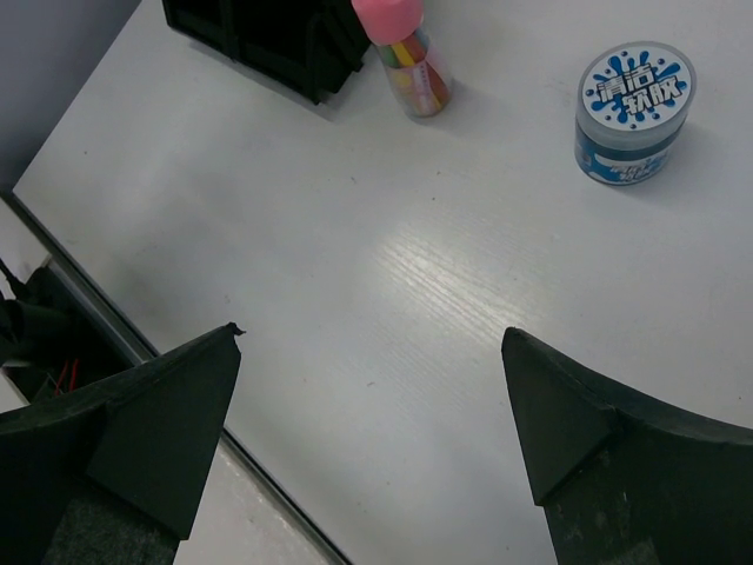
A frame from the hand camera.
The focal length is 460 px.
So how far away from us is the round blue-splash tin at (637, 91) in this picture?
Maybe 271 mm.

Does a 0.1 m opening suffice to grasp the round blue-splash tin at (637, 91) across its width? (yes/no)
yes

